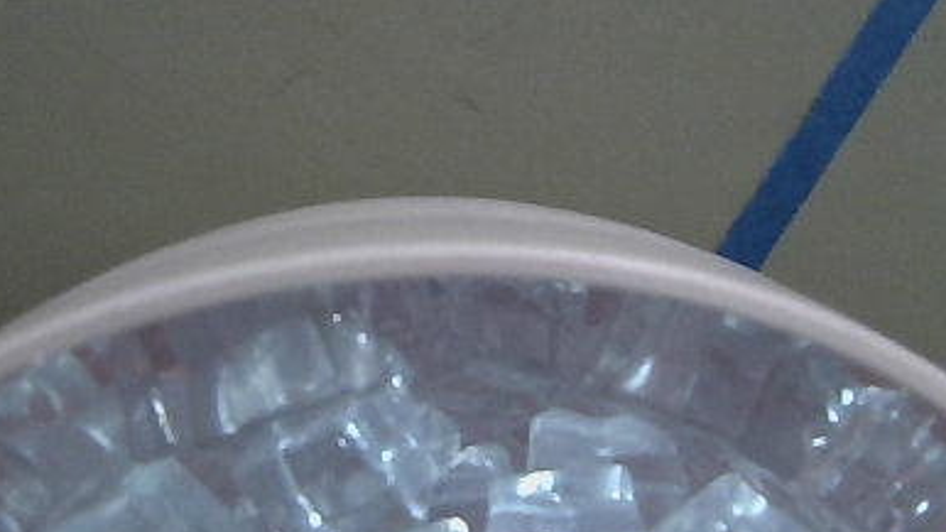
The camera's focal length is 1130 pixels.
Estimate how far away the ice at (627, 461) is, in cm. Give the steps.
Real size ≈ 2.4 cm
Opposite edges: (536, 419), (687, 490)
Size in pixels = √((687 - 536)² + (490 - 419)²) = 167 px
Depth = focal length · real size / size in pixels = 1130 · 2.4 / 167 = 16.2 cm
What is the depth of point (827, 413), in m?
0.16
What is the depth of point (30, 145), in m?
0.20
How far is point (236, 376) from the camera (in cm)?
15.7
